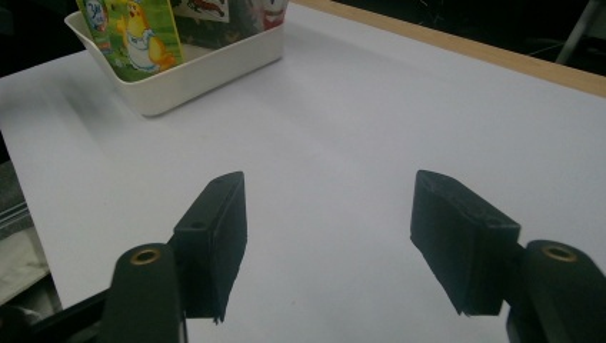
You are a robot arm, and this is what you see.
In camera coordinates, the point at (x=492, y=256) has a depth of 6.9 cm.
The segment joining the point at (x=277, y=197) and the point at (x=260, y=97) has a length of 15.9 cm.
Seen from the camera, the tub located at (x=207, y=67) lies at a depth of 36.5 cm.
